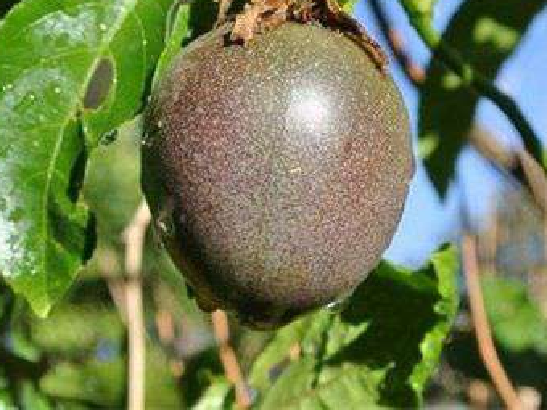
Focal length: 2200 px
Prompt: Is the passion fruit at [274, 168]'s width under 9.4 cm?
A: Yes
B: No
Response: A

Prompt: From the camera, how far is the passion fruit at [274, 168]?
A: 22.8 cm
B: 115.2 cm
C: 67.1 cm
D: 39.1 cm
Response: D

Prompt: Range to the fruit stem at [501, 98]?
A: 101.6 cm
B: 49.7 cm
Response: B

